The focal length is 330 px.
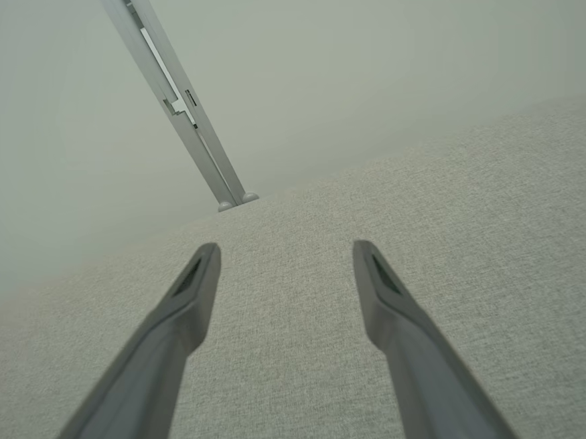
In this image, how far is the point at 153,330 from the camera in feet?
0.237

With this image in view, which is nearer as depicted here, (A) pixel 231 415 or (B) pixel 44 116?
(A) pixel 231 415

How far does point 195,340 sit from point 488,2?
789 millimetres

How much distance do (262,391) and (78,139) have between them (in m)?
0.733

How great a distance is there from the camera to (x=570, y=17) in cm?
64.0

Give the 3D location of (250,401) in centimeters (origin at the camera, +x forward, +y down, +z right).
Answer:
(20.8, 11.7, -2.8)

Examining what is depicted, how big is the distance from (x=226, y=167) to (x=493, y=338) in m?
0.660

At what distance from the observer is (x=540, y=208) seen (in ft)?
0.857

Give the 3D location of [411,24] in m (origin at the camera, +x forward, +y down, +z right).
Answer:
(0.631, -0.365, 0.221)

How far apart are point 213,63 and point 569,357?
2.215ft

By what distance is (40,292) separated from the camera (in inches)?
18.32

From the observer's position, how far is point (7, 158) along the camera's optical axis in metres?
0.714

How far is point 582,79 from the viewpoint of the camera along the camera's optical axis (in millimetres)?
701

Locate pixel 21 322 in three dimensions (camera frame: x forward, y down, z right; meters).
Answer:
(0.405, 0.137, -0.358)

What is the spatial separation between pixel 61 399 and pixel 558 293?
37.8cm

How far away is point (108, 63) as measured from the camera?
63.2 centimetres

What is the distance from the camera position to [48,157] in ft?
2.365

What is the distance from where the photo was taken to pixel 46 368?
30.5 cm

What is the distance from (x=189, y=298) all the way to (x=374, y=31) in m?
0.689

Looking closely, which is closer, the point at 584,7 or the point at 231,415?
the point at 231,415

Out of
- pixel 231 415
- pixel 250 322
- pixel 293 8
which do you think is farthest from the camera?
pixel 293 8

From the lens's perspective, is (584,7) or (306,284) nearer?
(306,284)

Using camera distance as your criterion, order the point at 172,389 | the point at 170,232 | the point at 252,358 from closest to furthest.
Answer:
1. the point at 172,389
2. the point at 252,358
3. the point at 170,232
